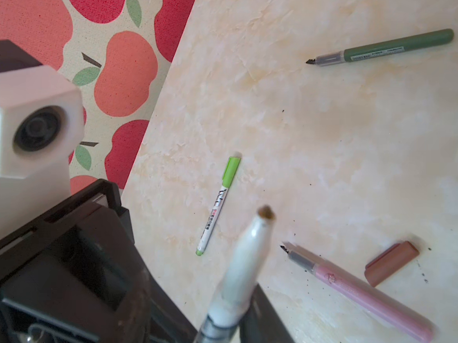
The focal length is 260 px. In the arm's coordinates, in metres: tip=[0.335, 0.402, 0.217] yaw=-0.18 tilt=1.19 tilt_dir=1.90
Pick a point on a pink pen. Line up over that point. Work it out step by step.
Pink pen: pixel (404, 321)
Going straight down, the gripper lands at: (383, 279)
Error right in the image ≈ 0.005 m
Error up in the image ≈ -0.026 m
Image right, in the arm's axes = (cos(yaw), sin(yaw)) = (cos(-0.18), sin(-0.18)) = (0.984, -0.179)
Image up, in the arm's axes = (-sin(yaw), cos(yaw)) = (0.179, 0.984)
Move = error right * image right + error up * image up = 0.005 * (0.984, -0.179) + (-0.026) * (0.179, 0.984) = (0.000, -0.026) m
New position = tip + move = (0.335, 0.402) + (0.000, -0.026) = (0.335, 0.376) m
Distance to move = sqrt(0.000^2 + (-0.026)^2) = 0.026 m
Lined up already (within 0.02 m)? 0.026 >= 0.02, so no
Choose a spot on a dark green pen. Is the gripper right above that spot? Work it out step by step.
Dark green pen: pixel (435, 38)
Going straight down, the gripper lands at: (383, 279)
Error right in the image ≈ 0.090 m
Error up in the image ≈ 0.162 m
Image right, in the arm's axes = (cos(yaw), sin(yaw)) = (cos(-0.18), sin(-0.18)) = (0.984, -0.179)
Image up, in the arm's axes = (-sin(yaw), cos(yaw)) = (0.179, 0.984)
Move = error right * image right + error up * image up = 0.090 * (0.984, -0.179) + 0.162 * (0.179, 0.984) = (0.118, 0.143) m
New position = tip + move = (0.335, 0.402) + (0.118, 0.143) = (0.453, 0.545) m
Distance to move = sqrt(0.118^2 + 0.143^2) = 0.185 m
Lined up (within 0.02 m)? 0.185 >= 0.02, so no
